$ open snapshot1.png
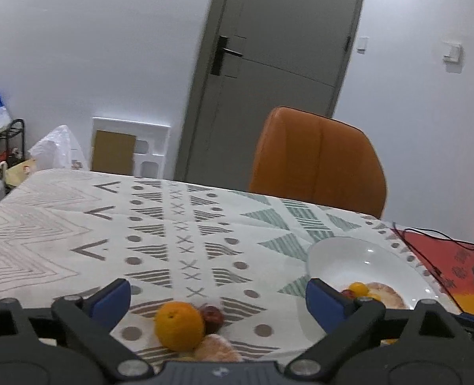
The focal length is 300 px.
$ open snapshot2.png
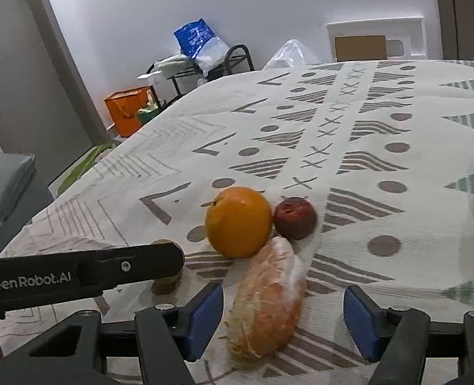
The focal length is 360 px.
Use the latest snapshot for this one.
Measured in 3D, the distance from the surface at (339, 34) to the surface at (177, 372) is 1707 mm.
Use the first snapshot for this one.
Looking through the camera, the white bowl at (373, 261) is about 390 mm away.
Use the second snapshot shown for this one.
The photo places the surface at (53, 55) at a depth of 2316 mm.
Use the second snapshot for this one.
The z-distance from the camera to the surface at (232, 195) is 211 mm.
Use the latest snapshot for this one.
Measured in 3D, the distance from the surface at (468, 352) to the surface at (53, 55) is 2887 mm.
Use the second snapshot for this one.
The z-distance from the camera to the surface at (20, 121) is 2192 mm.
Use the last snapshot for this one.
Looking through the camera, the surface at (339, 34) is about 1509 mm away.
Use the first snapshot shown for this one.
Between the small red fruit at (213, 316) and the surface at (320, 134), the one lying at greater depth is the surface at (320, 134).
